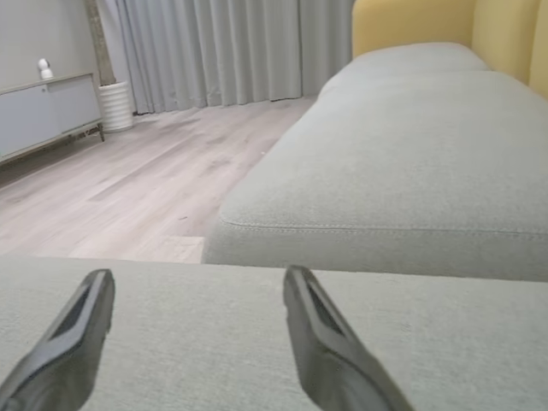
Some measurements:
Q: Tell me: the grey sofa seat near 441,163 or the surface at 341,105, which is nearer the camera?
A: The grey sofa seat near 441,163 is closest.
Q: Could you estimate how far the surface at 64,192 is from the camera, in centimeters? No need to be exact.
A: About 197 centimeters.
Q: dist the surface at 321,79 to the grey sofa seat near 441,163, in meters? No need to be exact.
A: Roughly 3.23 meters in a straight line.
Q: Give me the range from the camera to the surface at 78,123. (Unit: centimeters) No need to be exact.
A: Approximately 282 centimeters.
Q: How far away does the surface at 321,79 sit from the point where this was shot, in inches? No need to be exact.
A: 146 inches, roughly.
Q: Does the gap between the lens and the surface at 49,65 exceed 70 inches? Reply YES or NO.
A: YES
